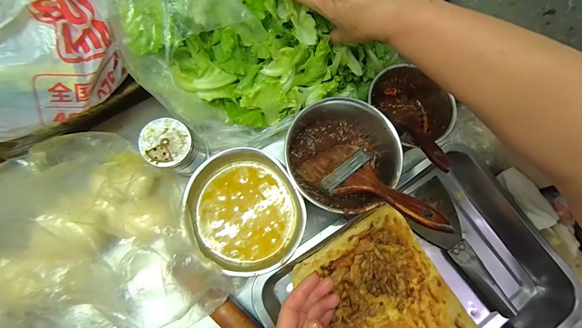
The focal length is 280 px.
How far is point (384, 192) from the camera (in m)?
0.340
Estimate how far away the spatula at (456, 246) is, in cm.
41.9
